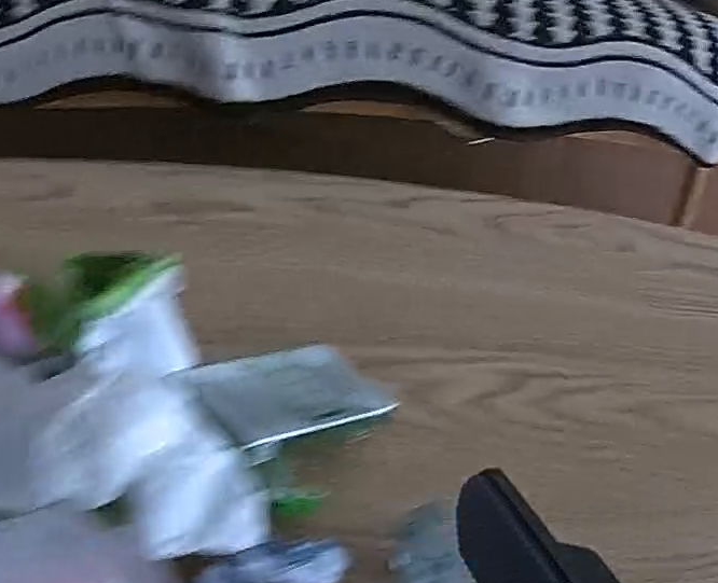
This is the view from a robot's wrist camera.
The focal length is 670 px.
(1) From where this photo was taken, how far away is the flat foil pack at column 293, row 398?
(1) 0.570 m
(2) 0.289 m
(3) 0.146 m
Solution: 2
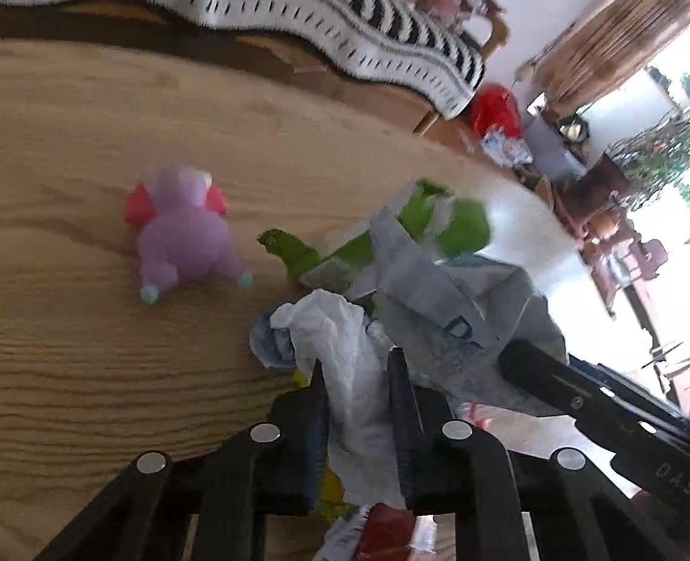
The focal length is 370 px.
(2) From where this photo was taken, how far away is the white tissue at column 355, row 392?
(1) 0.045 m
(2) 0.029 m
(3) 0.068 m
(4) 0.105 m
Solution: 4
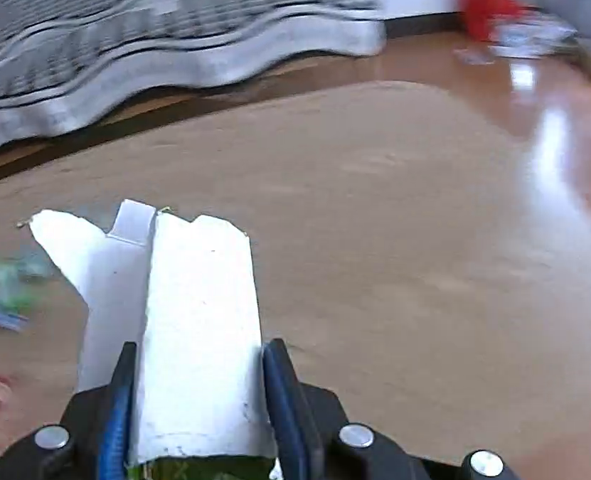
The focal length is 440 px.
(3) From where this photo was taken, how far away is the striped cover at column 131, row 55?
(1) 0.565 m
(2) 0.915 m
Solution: 2
